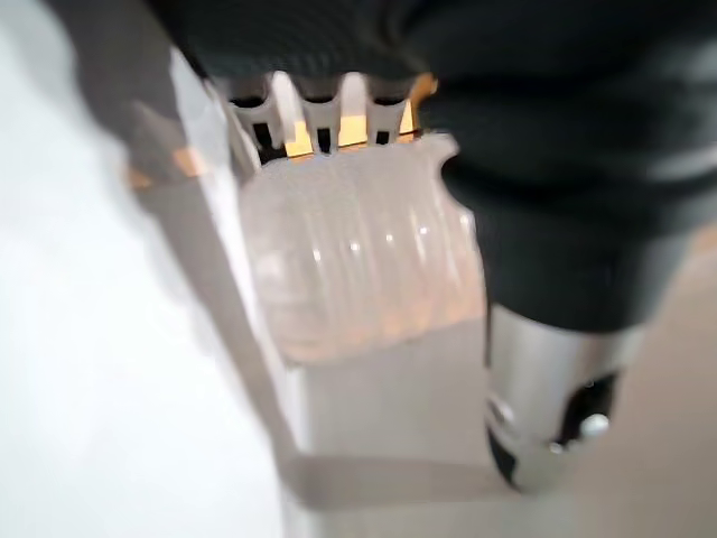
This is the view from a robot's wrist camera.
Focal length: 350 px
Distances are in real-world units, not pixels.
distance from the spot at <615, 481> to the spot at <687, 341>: 5.0 cm
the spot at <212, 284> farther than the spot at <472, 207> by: 2.1 cm
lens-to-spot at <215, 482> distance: 7.0 cm
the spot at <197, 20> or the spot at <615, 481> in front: the spot at <197, 20>
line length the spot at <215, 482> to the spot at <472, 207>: 7.1 cm
